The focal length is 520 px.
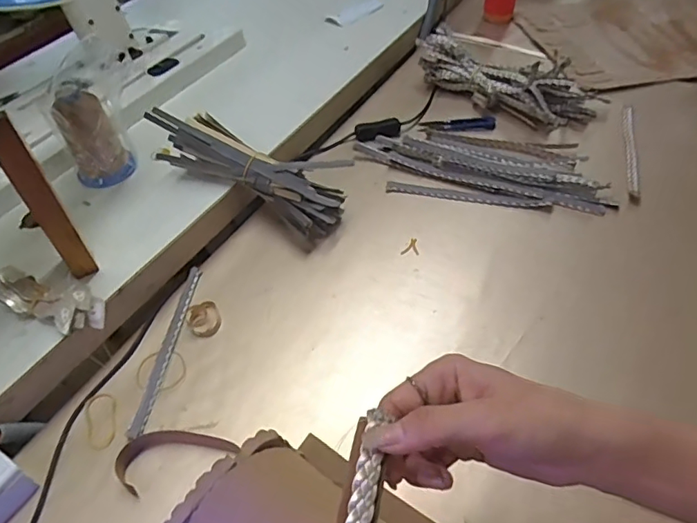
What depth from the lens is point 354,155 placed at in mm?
667

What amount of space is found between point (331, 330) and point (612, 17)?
76.7cm

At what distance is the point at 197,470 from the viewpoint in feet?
1.381

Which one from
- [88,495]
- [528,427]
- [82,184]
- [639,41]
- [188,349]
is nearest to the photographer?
[528,427]

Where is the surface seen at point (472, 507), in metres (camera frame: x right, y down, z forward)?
(0.092, 0.183, 0.390)

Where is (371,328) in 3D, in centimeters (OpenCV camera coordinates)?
(2.3, 6.5, 50.9)

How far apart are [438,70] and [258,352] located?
48.6 cm

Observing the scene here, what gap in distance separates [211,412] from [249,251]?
0.632 ft

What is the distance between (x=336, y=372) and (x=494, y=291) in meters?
0.174

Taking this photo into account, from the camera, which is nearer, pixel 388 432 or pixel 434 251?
pixel 388 432

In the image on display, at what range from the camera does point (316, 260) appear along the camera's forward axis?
22.72 inches

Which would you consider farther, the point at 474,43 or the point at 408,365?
the point at 474,43

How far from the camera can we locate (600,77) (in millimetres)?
751

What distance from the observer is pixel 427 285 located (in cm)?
53.3

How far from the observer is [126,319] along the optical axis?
1.689 ft

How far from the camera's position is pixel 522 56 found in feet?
2.747

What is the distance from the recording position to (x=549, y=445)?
0.852 ft

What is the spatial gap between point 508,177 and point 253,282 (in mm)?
318

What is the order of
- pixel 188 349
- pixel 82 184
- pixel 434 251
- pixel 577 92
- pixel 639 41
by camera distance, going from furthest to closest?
pixel 639 41, pixel 577 92, pixel 82 184, pixel 434 251, pixel 188 349

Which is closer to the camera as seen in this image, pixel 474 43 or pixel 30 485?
pixel 30 485

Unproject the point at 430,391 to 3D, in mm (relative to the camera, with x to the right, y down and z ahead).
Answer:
(45, 72, 291)

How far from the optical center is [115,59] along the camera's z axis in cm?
77.7

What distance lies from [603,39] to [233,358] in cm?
75.6
